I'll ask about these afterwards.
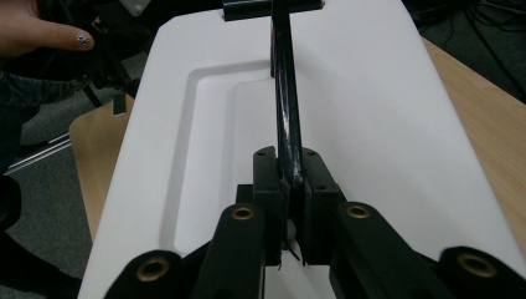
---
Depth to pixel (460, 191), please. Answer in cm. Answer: 12.5 centimetres.
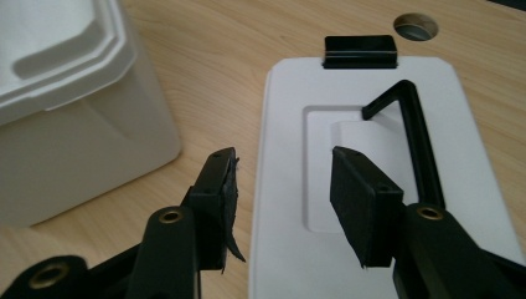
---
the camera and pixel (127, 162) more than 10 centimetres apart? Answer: Yes.
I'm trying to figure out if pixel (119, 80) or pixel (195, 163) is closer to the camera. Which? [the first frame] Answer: Pixel (195, 163).
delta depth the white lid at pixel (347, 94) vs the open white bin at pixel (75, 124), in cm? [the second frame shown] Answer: 7.9 centimetres.
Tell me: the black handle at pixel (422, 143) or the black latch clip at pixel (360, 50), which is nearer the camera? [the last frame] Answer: The black handle.
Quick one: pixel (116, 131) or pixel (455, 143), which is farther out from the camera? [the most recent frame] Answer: Pixel (455, 143).
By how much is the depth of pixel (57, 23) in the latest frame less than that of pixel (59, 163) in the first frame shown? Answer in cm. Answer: 102.1 centimetres.
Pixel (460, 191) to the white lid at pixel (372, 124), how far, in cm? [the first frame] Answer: 6.0 centimetres.
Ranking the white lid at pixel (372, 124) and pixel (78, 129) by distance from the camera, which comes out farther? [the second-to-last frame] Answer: Pixel (78, 129).
